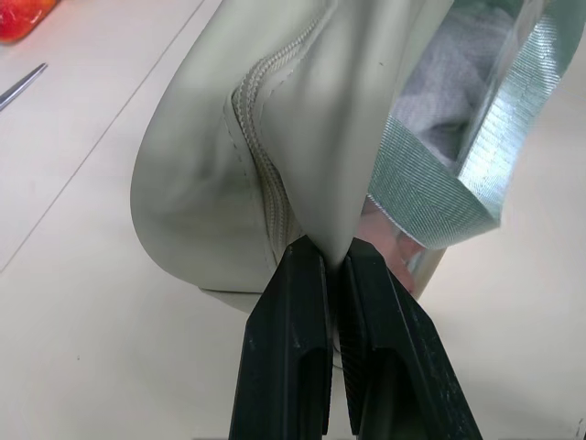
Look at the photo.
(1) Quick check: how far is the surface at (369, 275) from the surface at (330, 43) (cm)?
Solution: 5.1 centimeters
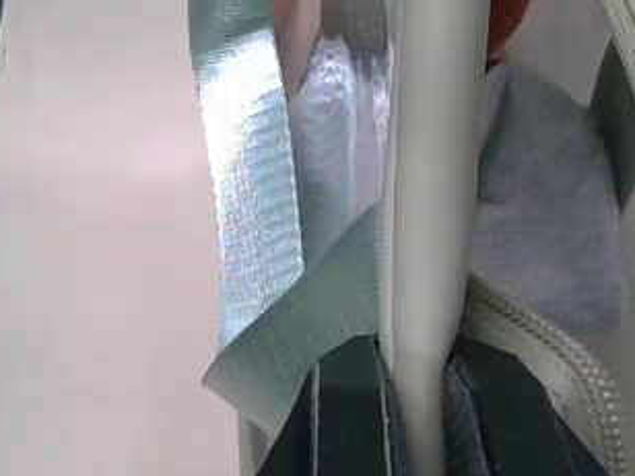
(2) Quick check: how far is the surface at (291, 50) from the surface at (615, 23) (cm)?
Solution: 8.6 centimeters
